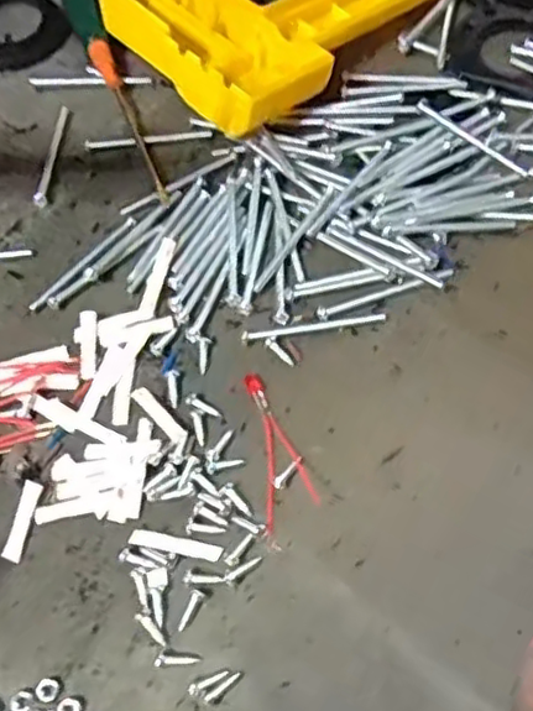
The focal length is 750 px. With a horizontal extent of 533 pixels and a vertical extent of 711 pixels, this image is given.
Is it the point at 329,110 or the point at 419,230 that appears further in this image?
the point at 329,110

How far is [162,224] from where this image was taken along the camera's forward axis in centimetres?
33.2

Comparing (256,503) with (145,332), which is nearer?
(256,503)

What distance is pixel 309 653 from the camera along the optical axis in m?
0.236

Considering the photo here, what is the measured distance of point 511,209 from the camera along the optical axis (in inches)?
12.38

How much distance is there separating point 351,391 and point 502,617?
0.100m

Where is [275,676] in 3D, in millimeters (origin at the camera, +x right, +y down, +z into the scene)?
(2, 103, 233)

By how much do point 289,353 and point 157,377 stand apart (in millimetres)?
52

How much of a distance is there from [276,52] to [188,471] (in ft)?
0.641

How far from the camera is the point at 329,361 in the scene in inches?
11.53

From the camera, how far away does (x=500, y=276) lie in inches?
11.97

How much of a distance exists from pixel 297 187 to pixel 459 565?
17.5cm

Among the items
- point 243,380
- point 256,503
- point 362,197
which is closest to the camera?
point 256,503

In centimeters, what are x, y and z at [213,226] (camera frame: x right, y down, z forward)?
(-2.1, -5.2, 32.5)

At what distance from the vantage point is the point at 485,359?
0.930 feet

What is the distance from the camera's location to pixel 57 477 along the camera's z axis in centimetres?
27.7

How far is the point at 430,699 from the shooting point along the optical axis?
0.736ft

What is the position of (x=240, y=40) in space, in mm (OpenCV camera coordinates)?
(-10, -142, 366)

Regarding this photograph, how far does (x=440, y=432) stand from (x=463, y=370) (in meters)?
0.028

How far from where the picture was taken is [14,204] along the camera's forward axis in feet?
1.157

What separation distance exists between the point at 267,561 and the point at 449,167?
0.603ft

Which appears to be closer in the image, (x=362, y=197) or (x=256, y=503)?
(x=256, y=503)

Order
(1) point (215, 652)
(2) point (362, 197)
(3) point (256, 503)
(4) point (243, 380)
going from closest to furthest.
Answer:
(1) point (215, 652) → (3) point (256, 503) → (4) point (243, 380) → (2) point (362, 197)
